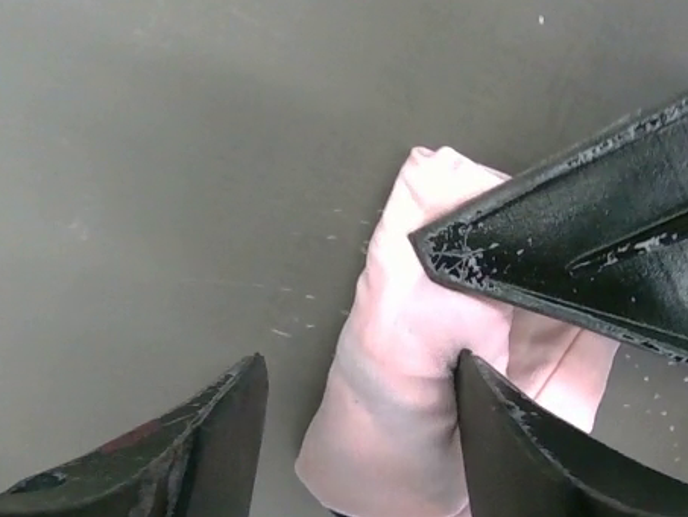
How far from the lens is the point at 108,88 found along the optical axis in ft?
0.437

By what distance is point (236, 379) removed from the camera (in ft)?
0.399

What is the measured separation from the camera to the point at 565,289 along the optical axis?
0.410 feet

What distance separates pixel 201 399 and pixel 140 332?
0.152ft

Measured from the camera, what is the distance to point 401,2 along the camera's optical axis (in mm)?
144

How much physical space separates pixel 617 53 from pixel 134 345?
0.493ft

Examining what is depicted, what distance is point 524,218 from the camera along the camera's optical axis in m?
0.125

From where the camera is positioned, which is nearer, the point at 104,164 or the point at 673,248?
the point at 673,248

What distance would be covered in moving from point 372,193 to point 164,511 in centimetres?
9.8

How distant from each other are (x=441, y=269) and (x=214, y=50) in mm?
71

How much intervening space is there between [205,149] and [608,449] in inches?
4.17

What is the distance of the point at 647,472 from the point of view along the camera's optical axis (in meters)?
0.078

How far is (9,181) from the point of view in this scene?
13.3 centimetres

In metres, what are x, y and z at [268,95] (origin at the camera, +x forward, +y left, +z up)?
(0.142, 0.018, 0.038)

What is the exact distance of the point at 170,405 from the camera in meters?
0.158

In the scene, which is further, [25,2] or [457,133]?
[457,133]

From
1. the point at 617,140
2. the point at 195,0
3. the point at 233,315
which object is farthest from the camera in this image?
the point at 233,315

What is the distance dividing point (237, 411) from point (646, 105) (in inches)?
5.56

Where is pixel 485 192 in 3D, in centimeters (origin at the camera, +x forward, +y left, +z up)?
(12.9, -3.1, 1.4)

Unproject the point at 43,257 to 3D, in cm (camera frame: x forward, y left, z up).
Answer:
(13.9, 6.9, 0.0)

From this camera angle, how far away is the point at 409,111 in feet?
0.498

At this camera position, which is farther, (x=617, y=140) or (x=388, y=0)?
(x=388, y=0)

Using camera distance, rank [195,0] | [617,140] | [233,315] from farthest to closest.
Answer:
[233,315]
[195,0]
[617,140]
